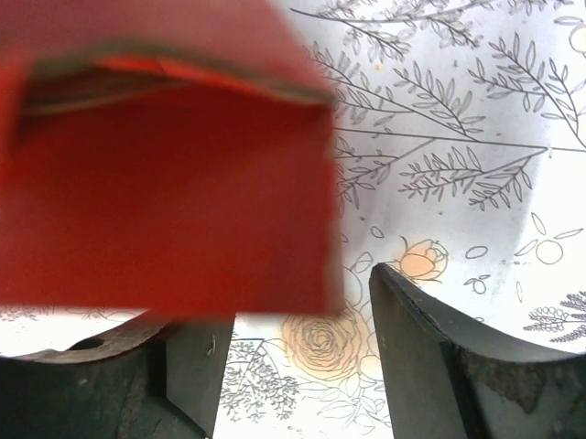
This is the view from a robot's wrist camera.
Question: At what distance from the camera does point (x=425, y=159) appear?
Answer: 0.157 m

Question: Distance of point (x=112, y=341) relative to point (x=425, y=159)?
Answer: 0.128 m

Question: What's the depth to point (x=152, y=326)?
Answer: 0.088 m

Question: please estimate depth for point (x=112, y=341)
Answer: 0.078 m

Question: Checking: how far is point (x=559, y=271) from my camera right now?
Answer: 0.144 m

